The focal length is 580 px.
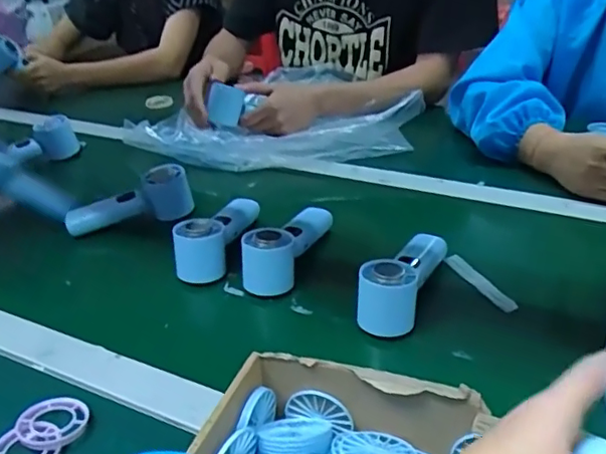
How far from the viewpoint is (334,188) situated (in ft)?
2.960

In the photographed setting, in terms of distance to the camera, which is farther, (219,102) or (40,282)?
(219,102)

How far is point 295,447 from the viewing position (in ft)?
1.250

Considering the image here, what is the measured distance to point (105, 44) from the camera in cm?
159.0

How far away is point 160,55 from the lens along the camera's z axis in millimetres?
1262

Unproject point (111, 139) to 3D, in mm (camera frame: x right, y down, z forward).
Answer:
(-337, -155, 1023)

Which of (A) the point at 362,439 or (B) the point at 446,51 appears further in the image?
(B) the point at 446,51

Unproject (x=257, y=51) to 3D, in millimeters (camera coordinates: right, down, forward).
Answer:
(-170, -659, 2175)

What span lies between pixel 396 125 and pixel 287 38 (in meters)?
0.394

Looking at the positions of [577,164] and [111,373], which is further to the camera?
[577,164]

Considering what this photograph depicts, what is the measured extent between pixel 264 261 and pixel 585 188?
407mm

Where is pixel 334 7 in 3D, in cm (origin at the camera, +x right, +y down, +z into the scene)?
(5.9, -41.3, 108.6)

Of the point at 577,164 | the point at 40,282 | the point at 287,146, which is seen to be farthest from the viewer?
the point at 287,146

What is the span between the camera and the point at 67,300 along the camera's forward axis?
80.5cm

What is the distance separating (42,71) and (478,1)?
0.871m

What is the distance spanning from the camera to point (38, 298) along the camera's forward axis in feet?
2.566

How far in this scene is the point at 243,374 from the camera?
0.391m

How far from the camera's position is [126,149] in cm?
103.6

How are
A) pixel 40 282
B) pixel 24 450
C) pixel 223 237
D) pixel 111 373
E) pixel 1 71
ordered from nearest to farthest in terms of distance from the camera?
pixel 24 450, pixel 111 373, pixel 223 237, pixel 40 282, pixel 1 71

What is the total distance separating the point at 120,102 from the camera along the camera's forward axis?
131.3cm

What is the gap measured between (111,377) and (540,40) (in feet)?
2.677

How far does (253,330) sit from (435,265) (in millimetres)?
200

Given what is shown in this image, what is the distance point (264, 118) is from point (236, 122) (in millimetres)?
47
